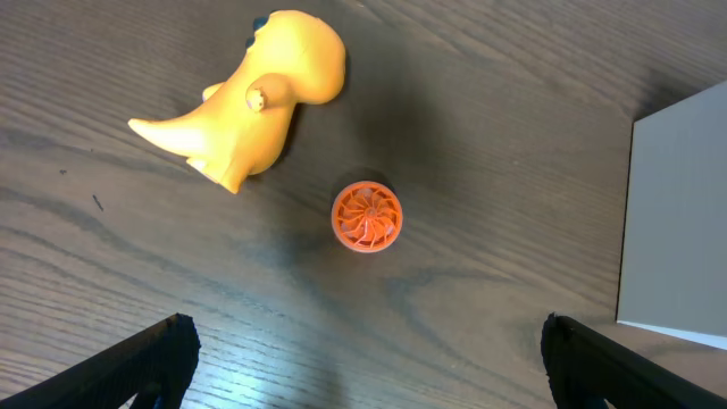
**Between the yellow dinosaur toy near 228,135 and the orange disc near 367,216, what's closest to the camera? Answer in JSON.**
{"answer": "yellow dinosaur toy"}

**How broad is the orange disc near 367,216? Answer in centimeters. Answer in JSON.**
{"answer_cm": 5.1}

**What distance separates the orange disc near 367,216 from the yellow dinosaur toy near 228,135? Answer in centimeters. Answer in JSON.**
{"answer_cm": 10.4}

